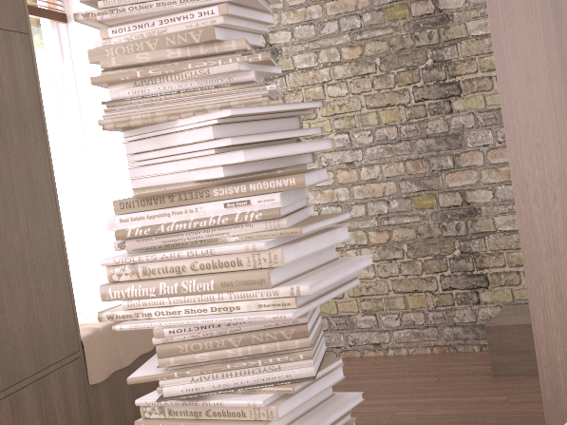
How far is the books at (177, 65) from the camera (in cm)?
233.8
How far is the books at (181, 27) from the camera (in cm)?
234.8
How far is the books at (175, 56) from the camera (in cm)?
234.1
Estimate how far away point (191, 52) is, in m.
2.330
